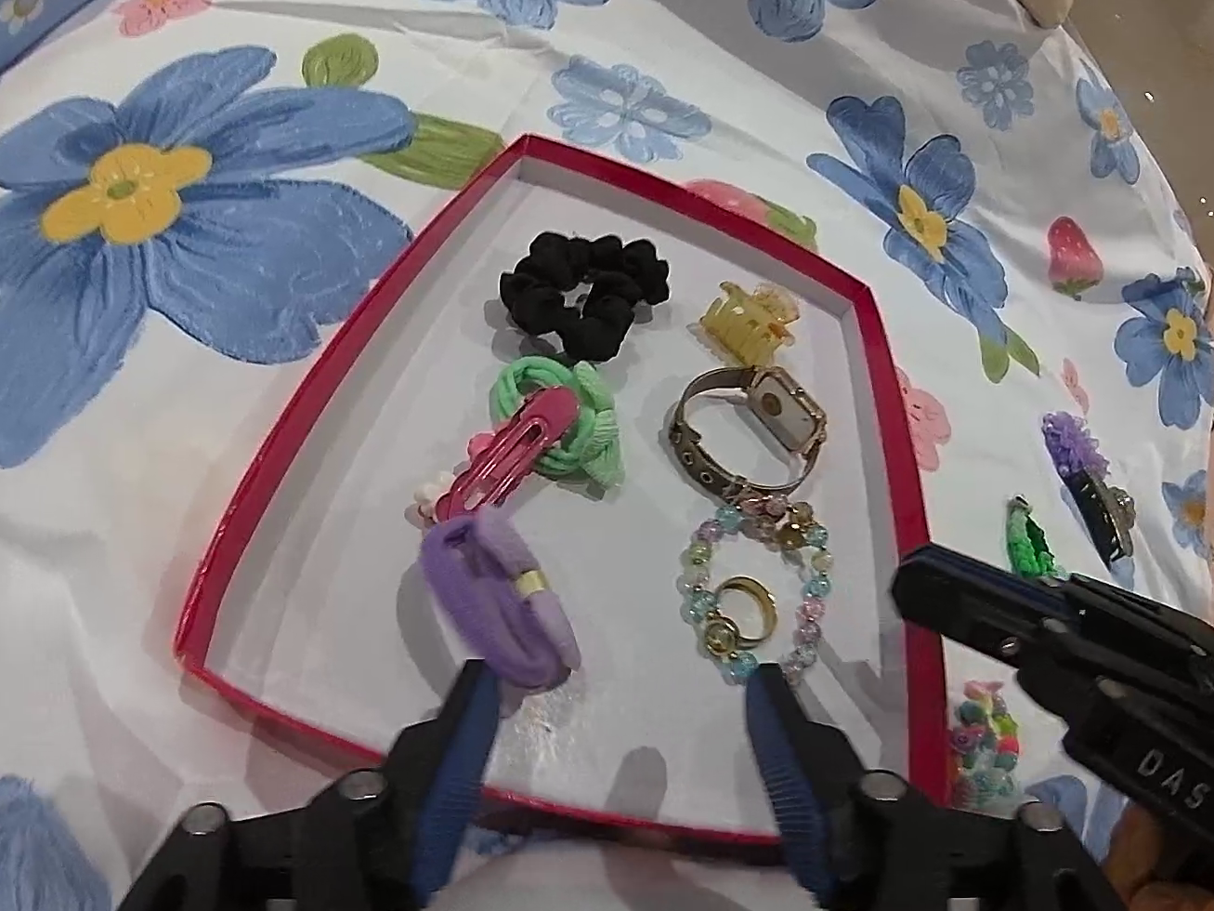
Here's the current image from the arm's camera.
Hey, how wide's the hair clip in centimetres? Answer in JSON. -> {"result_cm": 1.8}
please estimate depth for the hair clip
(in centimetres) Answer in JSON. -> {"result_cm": 16.6}
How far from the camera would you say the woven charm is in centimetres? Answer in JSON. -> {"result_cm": 28.8}
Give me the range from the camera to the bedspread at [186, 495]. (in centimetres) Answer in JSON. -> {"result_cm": 12.1}
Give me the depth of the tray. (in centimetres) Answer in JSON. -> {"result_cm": 24.2}
